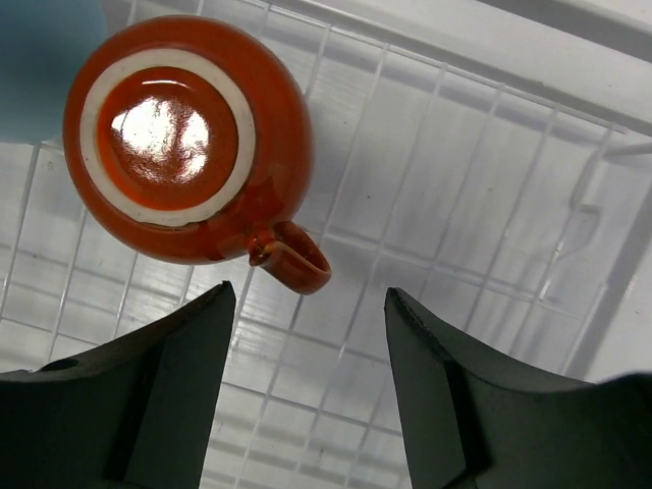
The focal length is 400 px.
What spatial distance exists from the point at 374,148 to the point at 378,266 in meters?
0.066

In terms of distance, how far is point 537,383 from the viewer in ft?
0.211

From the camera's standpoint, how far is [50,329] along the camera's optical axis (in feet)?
0.765

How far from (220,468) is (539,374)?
0.769 ft

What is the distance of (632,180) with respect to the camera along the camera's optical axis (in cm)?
22.0

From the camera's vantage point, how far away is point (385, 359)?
0.237m

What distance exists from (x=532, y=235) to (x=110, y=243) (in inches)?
9.43

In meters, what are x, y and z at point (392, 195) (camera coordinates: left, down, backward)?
(-0.038, -0.029, -0.221)

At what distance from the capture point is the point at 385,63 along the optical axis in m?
0.210

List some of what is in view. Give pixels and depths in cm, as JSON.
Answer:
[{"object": "squat red-orange cup", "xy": [184, 138], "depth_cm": 12.5}, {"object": "rack floor", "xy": [428, 204], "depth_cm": 22.2}]

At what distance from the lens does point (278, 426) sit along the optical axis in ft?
0.800

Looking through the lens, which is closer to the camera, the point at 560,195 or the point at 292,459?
the point at 560,195

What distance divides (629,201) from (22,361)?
36.5cm

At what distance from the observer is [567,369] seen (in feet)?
0.781

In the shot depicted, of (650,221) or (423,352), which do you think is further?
(650,221)

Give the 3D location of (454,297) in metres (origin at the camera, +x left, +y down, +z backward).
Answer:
(-0.076, 0.029, -0.231)

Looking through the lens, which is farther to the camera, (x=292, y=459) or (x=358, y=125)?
(x=292, y=459)

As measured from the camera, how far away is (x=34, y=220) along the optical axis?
0.730 ft
